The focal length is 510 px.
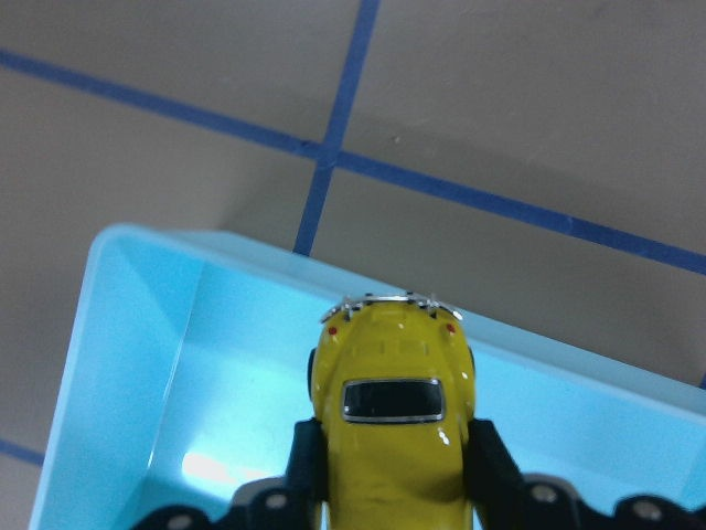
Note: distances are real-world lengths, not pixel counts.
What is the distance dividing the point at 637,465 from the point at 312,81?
284 millimetres

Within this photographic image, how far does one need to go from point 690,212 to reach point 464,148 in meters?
0.124

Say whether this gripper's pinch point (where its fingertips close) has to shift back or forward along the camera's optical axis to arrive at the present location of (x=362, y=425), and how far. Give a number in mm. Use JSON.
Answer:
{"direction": "back", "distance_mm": 27}

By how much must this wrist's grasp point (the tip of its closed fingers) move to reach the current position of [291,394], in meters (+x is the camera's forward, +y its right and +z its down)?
(0.145, -0.050, 0.020)

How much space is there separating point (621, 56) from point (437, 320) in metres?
0.203

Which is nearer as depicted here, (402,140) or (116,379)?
(116,379)

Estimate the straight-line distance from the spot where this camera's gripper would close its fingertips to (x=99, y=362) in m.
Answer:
0.138

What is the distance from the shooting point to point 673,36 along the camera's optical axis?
0.857ft

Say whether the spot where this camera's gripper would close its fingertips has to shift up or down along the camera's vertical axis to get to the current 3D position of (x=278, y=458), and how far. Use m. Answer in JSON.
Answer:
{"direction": "down", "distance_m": 0.060}

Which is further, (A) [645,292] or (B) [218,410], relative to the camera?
(B) [218,410]

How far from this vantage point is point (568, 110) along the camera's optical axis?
0.271 metres

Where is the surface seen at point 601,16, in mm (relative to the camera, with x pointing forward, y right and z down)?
(263, 127, -128)

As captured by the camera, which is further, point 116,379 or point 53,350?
point 53,350

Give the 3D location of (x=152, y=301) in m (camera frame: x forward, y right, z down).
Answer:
(0.253, -0.100, 0.018)

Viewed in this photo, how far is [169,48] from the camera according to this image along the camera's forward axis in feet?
0.931

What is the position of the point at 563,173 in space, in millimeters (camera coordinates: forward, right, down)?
(276, 112, -49)

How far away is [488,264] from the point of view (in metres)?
0.286

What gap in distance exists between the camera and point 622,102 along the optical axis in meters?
0.268

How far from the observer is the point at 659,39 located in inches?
10.31

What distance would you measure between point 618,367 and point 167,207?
0.865 ft

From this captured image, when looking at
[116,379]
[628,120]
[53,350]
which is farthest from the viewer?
[53,350]

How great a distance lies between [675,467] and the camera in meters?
0.292

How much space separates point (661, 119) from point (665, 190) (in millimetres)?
37

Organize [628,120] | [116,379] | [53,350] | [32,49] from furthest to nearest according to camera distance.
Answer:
[53,350] → [32,49] → [628,120] → [116,379]

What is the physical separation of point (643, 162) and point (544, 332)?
0.105m

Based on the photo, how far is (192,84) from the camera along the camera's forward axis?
285mm

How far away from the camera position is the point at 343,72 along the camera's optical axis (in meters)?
0.278
